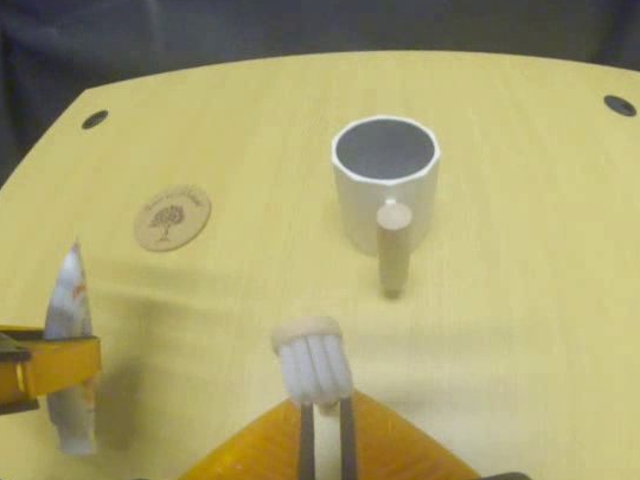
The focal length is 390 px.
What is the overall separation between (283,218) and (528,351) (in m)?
0.261

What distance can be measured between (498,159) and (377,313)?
238 mm

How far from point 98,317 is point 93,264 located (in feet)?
0.250

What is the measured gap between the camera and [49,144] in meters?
0.563

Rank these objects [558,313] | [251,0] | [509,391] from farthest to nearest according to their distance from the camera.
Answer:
1. [251,0]
2. [558,313]
3. [509,391]

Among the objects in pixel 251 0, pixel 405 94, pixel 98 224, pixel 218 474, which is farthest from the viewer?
pixel 251 0

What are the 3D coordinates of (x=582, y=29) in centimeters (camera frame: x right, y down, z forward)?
(44.0, -39.1, 42.4)

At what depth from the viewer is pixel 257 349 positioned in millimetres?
293

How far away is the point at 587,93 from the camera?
1.392 ft

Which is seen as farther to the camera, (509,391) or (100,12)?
(100,12)

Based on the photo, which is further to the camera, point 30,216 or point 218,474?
point 30,216

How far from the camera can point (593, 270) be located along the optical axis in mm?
277

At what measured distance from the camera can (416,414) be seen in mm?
242

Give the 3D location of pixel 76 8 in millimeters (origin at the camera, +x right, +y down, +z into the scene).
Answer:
(-550, -576, 563)

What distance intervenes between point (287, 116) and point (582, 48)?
526mm

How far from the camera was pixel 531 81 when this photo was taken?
1.510 feet

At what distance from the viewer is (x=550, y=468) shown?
0.189 meters

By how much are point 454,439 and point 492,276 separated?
15.4 cm

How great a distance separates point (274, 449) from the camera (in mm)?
94

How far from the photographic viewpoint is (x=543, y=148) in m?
0.375

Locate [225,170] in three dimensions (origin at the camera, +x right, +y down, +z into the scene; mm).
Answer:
(-111, -92, 432)

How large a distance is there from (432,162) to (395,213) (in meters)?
0.060

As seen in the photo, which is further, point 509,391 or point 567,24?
point 567,24
